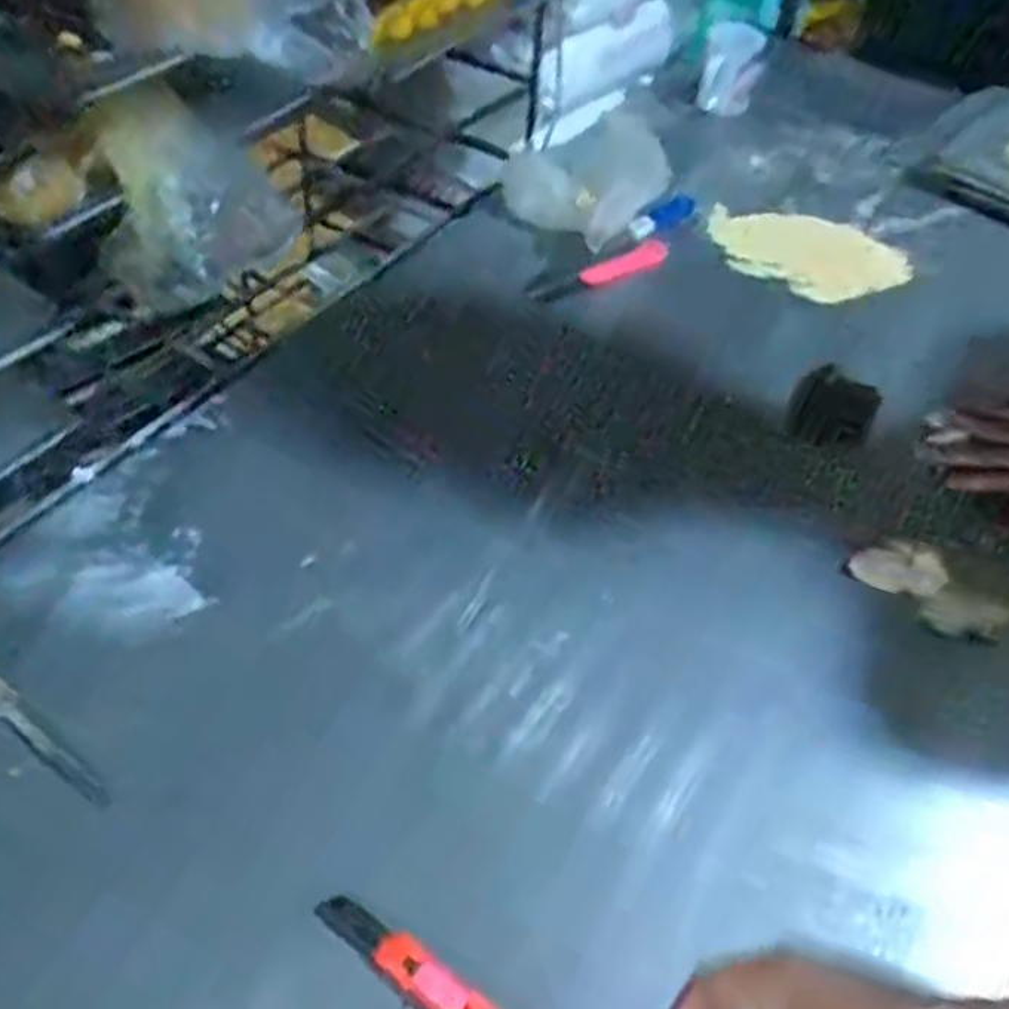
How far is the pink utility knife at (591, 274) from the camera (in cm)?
114.1
